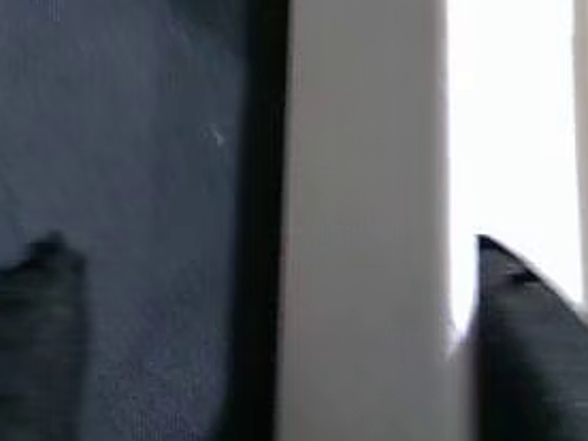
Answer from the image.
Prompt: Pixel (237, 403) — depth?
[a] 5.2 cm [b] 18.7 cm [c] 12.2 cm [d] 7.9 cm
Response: [c] 12.2 cm

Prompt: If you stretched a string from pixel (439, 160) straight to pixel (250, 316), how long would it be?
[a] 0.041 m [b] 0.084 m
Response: [a] 0.041 m

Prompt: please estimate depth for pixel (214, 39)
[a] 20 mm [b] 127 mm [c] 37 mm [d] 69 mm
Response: [b] 127 mm

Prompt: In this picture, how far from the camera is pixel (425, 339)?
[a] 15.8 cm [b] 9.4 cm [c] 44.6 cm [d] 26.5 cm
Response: [b] 9.4 cm

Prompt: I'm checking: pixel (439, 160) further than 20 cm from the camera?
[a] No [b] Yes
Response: [a] No

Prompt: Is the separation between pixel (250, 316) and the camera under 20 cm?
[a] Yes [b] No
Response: [a] Yes

